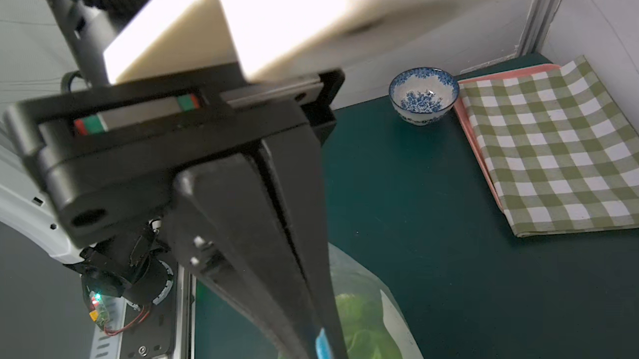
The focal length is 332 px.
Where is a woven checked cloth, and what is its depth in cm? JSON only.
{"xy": [560, 153], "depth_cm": 54.5}
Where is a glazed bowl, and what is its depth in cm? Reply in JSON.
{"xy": [423, 99], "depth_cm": 63.0}
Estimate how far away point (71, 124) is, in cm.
8.6
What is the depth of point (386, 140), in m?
0.623
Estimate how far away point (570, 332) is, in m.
0.406
